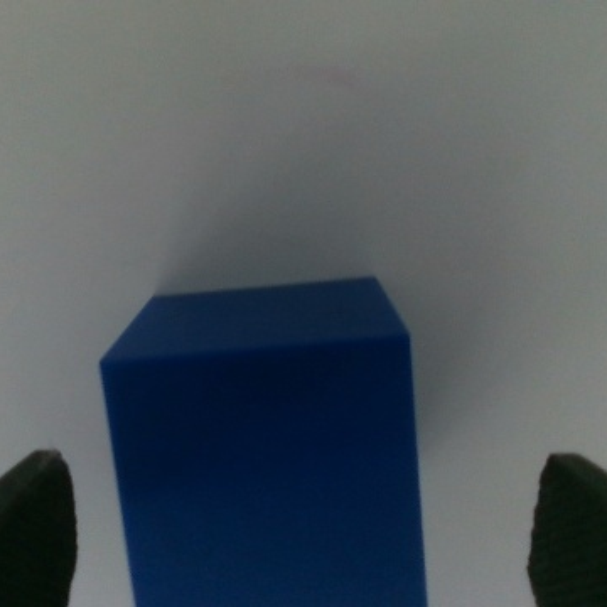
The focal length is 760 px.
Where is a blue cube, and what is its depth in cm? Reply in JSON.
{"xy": [257, 376], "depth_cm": 12.6}
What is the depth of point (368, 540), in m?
0.13
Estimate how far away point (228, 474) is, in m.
0.13
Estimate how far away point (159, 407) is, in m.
0.13
